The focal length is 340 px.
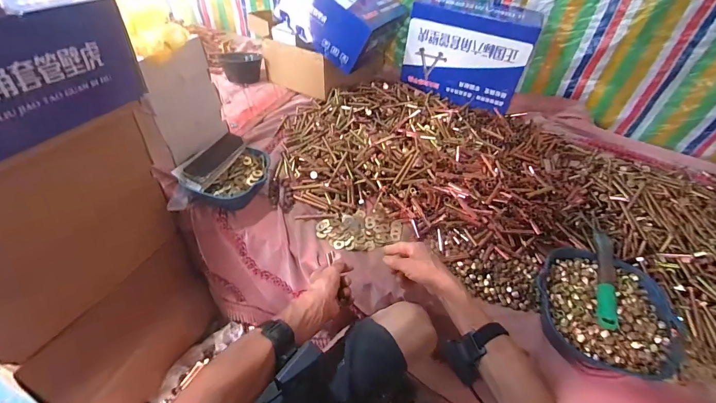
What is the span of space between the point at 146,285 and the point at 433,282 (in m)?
0.793

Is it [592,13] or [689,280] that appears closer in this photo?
[689,280]

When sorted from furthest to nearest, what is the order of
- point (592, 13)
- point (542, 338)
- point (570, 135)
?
1. point (570, 135)
2. point (592, 13)
3. point (542, 338)

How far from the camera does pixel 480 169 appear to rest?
877 mm

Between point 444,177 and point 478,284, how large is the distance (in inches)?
10.67

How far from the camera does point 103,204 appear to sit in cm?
69.4

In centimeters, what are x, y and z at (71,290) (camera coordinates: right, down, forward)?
(-56.7, 17.6, 68.1)

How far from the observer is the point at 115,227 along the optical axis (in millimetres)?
735

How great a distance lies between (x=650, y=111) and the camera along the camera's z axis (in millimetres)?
1186

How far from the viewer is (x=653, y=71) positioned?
3.631 ft

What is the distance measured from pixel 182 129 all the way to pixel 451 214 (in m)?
0.647

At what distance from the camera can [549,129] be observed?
1202 millimetres

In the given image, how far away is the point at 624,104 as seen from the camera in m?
1.193

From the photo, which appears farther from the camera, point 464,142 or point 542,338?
point 464,142

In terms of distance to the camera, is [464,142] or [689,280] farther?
[464,142]

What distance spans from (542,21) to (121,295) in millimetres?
1463

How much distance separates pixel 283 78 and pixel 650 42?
1188 millimetres

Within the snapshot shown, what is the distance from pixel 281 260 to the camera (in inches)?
30.67

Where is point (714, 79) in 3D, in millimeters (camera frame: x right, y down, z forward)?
(1120, -383, 1081)

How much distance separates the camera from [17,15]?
1.443 feet

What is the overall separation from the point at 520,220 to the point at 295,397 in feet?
2.052

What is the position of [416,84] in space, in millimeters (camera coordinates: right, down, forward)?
(213, -422, 1242)

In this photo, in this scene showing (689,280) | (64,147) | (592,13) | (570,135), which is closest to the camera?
(64,147)
